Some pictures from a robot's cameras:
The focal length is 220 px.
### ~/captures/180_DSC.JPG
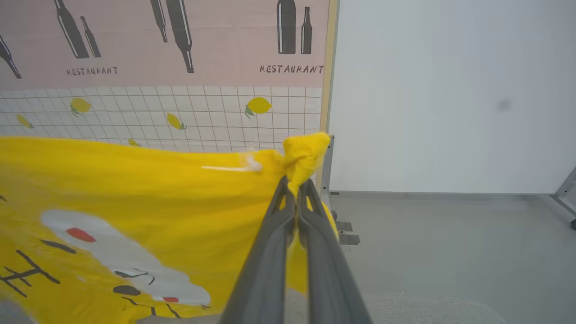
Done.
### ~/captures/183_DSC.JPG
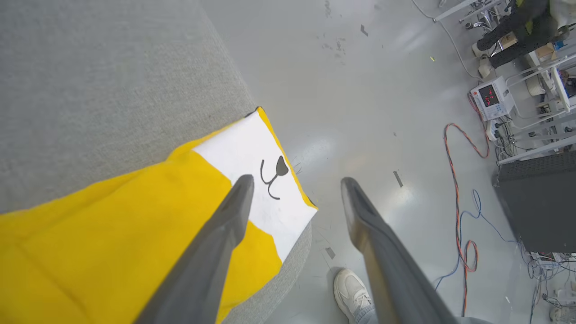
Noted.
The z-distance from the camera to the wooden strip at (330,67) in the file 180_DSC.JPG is 23.4 inches.
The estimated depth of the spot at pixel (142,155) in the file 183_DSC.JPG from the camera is 6.5 inches.
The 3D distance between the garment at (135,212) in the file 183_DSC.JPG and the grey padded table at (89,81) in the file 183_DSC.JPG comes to 4.0 inches.
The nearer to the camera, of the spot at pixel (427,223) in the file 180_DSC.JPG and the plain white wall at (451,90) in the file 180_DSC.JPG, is the plain white wall at (451,90) in the file 180_DSC.JPG.
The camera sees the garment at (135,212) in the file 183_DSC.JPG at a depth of 6.2 inches.
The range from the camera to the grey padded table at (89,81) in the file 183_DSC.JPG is 6.2 inches.
